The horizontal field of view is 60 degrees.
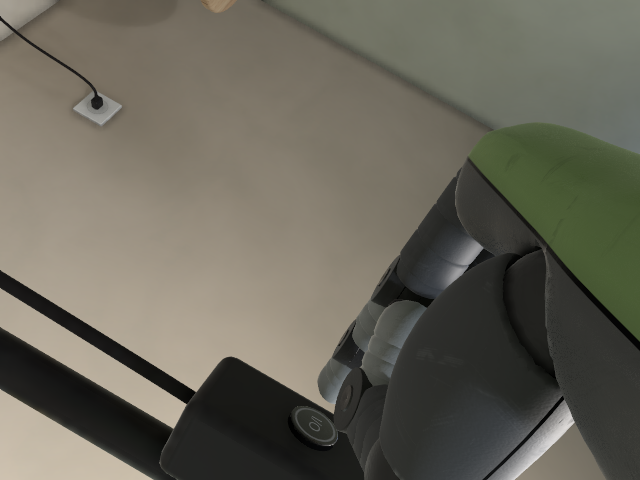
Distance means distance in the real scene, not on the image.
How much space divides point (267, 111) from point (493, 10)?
66.4 cm

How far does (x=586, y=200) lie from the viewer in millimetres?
82

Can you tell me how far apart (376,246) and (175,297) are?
0.514 metres

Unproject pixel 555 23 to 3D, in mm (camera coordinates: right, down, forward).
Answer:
(610, -561, 1437)

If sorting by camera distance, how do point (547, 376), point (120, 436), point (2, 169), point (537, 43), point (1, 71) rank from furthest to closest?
point (537, 43) > point (1, 71) > point (2, 169) > point (120, 436) > point (547, 376)

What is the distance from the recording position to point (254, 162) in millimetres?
1450

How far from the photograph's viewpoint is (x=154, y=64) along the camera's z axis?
5.023ft

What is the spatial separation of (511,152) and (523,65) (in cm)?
161.1

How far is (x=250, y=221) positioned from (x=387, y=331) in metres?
1.232

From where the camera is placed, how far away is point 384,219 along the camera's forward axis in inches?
57.69

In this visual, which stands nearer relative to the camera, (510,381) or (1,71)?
(510,381)

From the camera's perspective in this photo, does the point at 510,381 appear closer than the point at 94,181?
Yes

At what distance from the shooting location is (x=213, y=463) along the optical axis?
17.4 centimetres

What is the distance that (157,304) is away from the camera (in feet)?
3.913

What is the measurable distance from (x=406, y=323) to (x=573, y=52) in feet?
5.151

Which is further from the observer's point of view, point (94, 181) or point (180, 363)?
point (94, 181)

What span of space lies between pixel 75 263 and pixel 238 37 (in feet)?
2.826

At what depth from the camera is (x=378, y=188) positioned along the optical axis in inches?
59.58

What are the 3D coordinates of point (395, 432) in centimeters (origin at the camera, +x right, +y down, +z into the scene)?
(1.4, 3.5, 10.1)

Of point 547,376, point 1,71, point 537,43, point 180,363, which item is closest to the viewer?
point 547,376

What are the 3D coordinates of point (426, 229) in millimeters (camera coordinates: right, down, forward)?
(28, -3, 146)

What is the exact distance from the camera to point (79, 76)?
4.377ft

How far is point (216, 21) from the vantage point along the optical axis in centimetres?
168.0
